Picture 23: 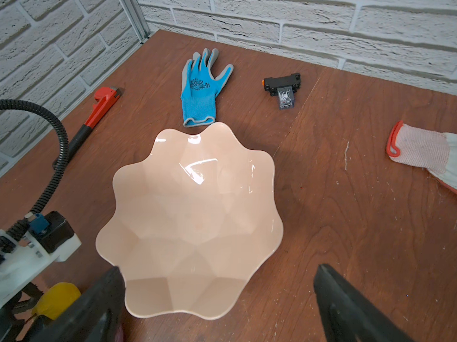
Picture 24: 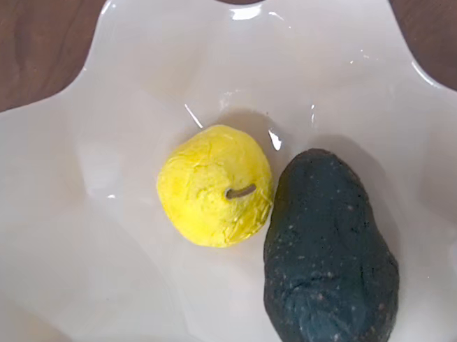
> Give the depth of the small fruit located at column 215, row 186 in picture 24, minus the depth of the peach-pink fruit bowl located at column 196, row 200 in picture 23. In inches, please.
-5.7
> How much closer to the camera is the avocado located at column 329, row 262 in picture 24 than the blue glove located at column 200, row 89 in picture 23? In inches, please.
11.6
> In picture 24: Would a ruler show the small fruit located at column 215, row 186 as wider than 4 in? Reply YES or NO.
NO
